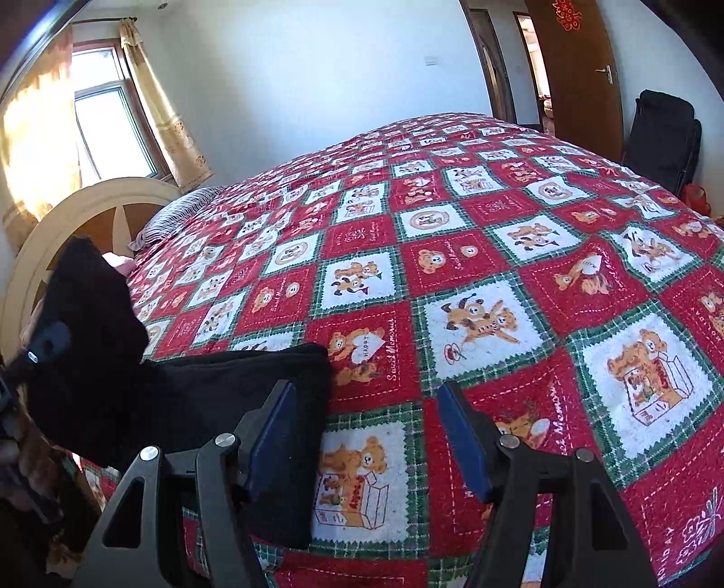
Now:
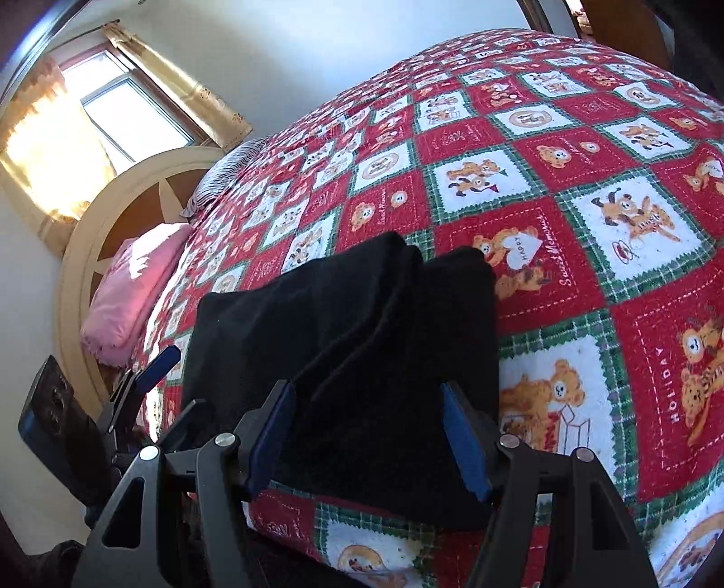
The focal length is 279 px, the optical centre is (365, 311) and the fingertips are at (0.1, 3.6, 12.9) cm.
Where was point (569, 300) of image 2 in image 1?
[390, 392]
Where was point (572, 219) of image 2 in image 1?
[417, 323]
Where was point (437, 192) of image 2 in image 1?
[321, 288]
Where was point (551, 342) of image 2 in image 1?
[367, 423]
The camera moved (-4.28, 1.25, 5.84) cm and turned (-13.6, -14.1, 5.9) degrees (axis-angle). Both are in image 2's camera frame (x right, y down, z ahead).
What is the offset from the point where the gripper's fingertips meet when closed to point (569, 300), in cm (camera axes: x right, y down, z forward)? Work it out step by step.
Same point in image 1: (390, 392)
Lens distortion: too large to triangulate
Depth by eye ~ 11.7 cm
Right of the camera ~ 10.7 cm
Down from the camera ~ -0.6 cm
Offset = (right, down, depth) - fingertips = (10.7, -0.6, 11.7) - (0.1, 3.6, 12.9) = (10.6, -4.2, -1.2) cm
Is that point where the fingertips would close? no
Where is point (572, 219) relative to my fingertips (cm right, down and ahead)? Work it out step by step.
Same point in image 1: (417, 323)
Lens distortion: too large to triangulate
Depth by eye ~ 13.4 cm
Right of the camera ~ 13.2 cm
Down from the camera ~ -5.8 cm
Offset = (right, down, depth) - fingertips = (13.2, -5.8, 13.4) - (0.1, 3.6, 12.9) = (13.1, -9.4, 0.5) cm
Is that point where the fingertips would close? no
